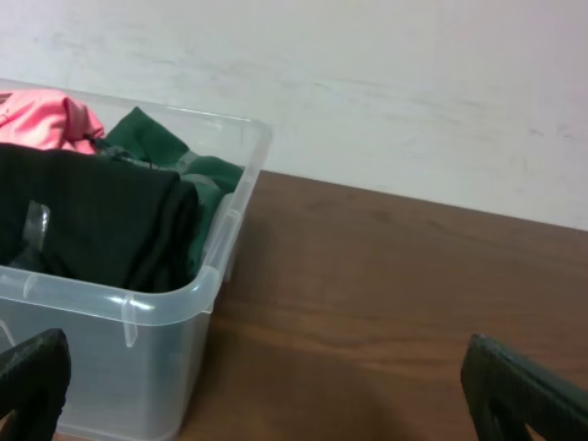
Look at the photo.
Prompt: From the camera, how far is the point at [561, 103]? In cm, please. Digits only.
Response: 55.5

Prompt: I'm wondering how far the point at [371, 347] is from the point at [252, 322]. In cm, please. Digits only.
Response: 10.3

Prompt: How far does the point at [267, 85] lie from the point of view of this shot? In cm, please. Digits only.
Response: 56.6

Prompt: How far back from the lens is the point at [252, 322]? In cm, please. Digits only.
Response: 34.4

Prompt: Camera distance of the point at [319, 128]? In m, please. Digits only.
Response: 0.592

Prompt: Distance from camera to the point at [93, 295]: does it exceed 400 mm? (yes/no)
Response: no

